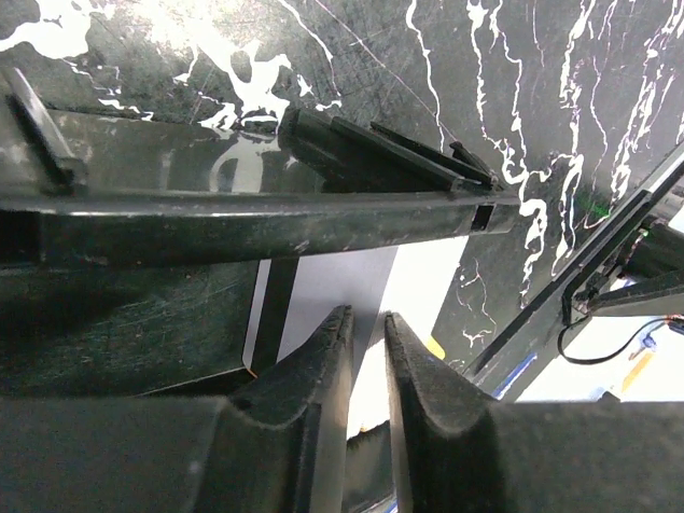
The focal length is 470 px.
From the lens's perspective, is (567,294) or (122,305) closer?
(122,305)

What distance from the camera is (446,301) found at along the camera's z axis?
0.28 meters

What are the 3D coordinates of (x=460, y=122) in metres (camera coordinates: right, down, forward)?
(0.054, -0.061, 0.208)

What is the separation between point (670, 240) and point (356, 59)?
39.0 centimetres

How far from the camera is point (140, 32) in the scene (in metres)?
0.12

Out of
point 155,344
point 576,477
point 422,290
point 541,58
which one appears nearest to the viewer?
point 576,477

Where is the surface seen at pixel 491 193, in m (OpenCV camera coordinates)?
(0.038, -0.016, 0.116)

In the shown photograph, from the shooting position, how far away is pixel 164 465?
32 mm

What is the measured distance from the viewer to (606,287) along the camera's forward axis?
1.463ft

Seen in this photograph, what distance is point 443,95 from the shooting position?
0.635 feet

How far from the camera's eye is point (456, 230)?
4.30 inches

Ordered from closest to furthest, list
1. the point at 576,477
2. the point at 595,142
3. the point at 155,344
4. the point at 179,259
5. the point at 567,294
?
the point at 576,477
the point at 179,259
the point at 155,344
the point at 595,142
the point at 567,294

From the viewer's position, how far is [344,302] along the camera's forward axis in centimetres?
14.3

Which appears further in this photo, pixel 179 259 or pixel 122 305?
pixel 122 305

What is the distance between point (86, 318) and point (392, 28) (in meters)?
0.14

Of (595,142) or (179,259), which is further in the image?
(595,142)

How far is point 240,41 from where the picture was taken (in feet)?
0.44

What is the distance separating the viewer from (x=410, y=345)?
0.348ft

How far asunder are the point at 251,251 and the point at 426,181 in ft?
0.18

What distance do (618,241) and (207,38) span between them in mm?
412

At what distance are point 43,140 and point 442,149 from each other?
0.17m

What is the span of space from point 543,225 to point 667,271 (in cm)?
18.3

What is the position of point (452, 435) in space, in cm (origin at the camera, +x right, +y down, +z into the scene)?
(1.0, 1.7, 4.3)
